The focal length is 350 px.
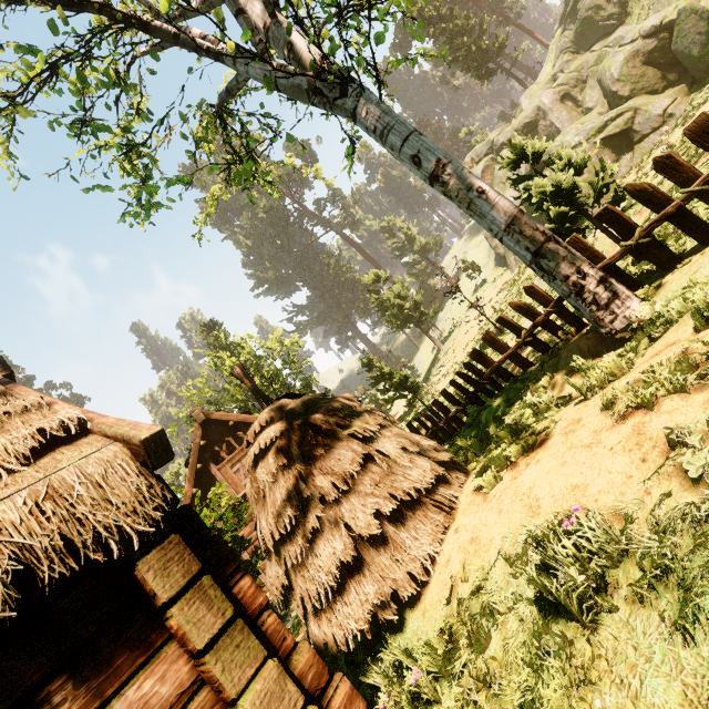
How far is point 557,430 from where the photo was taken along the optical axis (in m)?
3.95

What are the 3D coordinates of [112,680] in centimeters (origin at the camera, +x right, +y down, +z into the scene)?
(-152, 205, 222)

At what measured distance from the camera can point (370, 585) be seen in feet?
13.0

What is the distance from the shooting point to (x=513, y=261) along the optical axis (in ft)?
103

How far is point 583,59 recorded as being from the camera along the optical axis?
2683 cm

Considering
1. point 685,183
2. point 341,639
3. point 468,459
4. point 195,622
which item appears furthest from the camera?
point 468,459

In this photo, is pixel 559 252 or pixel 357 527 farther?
pixel 559 252

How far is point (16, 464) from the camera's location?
8.64 feet

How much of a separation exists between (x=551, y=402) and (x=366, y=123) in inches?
219

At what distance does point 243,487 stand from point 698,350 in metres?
16.4

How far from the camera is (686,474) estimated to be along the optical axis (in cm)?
217

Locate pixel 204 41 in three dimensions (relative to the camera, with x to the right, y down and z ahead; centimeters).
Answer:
(-266, -554, 627)

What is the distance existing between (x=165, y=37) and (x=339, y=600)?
29.8 feet

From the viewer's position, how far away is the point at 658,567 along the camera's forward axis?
197 centimetres

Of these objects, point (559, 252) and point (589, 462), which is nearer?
point (589, 462)

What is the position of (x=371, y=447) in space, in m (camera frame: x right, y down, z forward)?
(0.24, 1.30, 4.97)

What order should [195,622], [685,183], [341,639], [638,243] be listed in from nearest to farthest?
[195,622] < [341,639] < [685,183] < [638,243]

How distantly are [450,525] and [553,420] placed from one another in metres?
1.81

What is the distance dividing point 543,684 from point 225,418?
1589 centimetres

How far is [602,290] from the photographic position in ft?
16.8

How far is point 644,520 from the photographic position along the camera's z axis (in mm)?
2227

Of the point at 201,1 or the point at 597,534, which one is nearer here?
the point at 597,534

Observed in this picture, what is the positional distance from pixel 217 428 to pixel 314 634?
13.7m
